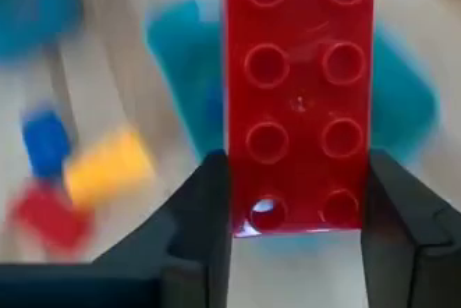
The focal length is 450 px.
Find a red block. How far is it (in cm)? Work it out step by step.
Pixel: (298, 91)
Edges: (226, 91), (371, 91)
Span in pixels = 371 - 226 = 145 px
Real span ≈ 3.1 cm
Depth = focal length × real span / span in pixels = 450 × 3.1 / 145 = 9.6 cm
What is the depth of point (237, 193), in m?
0.098
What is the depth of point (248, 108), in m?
0.095
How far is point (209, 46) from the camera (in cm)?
39.2
